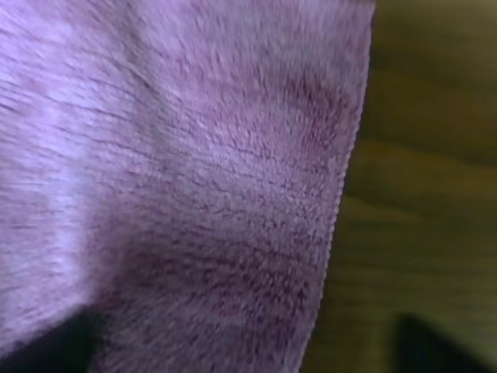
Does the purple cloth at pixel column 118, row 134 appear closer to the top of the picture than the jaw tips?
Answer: yes
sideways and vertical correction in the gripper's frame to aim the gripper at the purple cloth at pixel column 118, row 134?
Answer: left 1.5 inches, then up 1.7 inches
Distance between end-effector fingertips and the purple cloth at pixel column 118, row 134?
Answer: 2.7 inches
